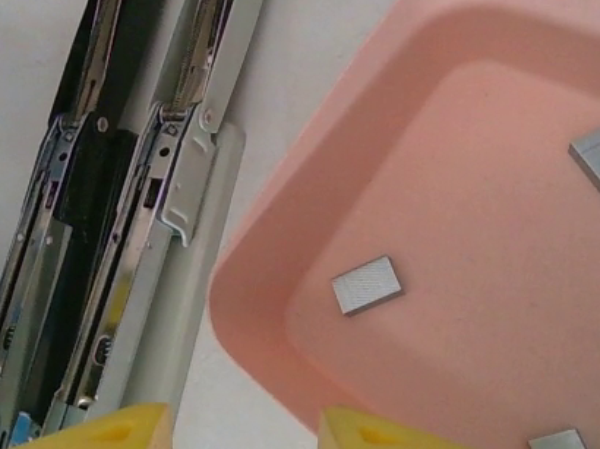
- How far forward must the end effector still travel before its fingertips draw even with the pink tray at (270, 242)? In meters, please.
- 0.081 meters.
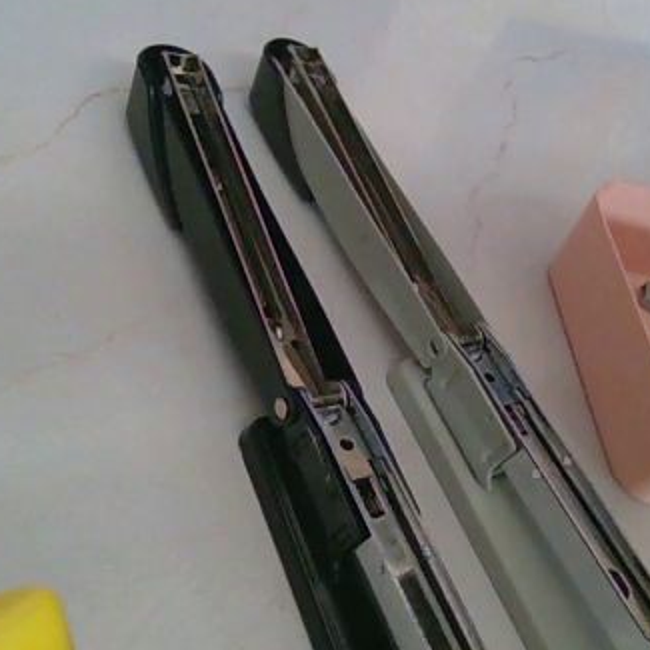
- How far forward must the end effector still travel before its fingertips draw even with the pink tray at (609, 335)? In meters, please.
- 0.192 meters.
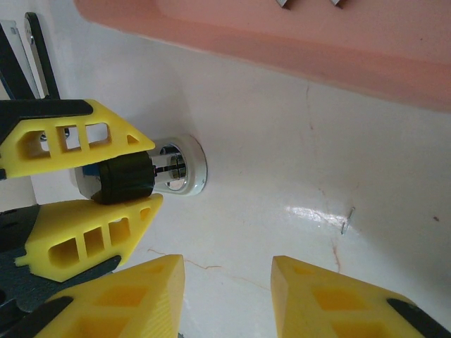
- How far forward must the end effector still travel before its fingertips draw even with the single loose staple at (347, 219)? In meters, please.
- 0.015 meters.
